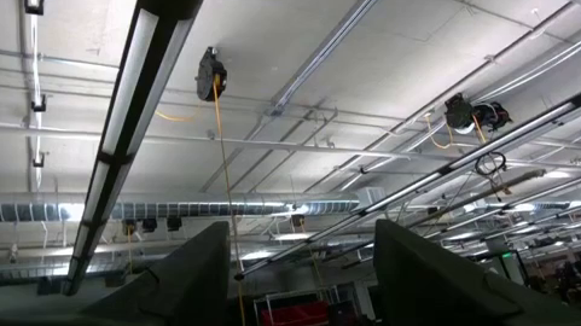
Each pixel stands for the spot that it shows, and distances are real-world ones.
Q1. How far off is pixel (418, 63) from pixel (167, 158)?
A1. approx 233 centimeters

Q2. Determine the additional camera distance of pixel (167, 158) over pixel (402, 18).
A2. It's 95 centimeters deeper.

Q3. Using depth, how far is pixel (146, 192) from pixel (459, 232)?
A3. Just about 412 centimeters.

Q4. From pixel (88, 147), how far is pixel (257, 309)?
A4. I'd say 290 centimeters.

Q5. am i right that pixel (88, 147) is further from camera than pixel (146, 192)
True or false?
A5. false

